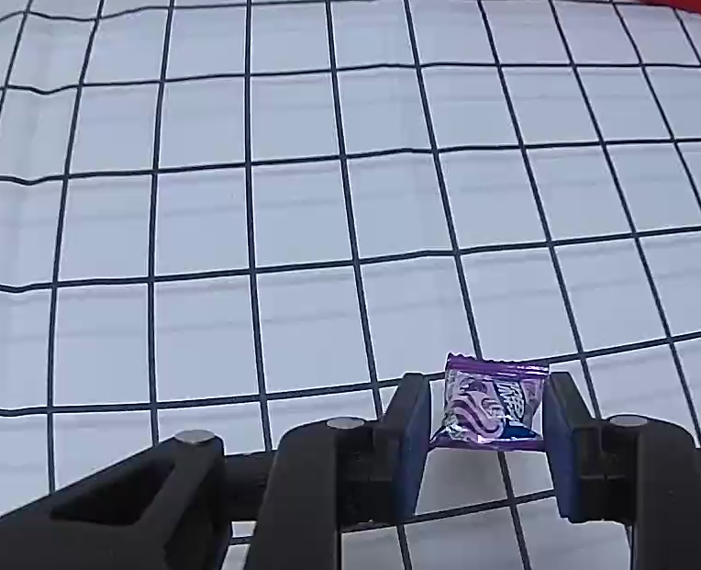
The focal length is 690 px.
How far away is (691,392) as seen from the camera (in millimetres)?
229

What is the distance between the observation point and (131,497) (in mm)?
91

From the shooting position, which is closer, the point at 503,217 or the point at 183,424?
the point at 183,424

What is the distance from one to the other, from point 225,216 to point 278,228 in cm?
2.1

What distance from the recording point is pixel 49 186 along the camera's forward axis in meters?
0.255

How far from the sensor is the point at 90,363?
0.227 m

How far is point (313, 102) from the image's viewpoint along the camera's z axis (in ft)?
0.916

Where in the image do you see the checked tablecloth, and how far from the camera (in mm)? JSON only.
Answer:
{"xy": [218, 74], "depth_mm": 284}

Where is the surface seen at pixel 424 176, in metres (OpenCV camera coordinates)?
(0.029, -0.042, 0.265)

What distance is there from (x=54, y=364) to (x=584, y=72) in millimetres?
257

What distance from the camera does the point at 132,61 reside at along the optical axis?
0.934 feet

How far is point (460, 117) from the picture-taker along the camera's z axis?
0.279 metres

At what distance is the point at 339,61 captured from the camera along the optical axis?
0.952 feet

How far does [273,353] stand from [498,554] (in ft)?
0.325

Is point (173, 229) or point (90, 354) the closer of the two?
point (90, 354)

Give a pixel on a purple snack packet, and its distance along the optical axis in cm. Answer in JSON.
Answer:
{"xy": [491, 402], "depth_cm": 16.3}

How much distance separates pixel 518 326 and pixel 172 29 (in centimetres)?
20.2

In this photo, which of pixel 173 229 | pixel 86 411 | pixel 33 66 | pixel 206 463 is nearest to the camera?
pixel 206 463

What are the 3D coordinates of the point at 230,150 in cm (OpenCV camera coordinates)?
(-4.9, -5.2, 26.7)
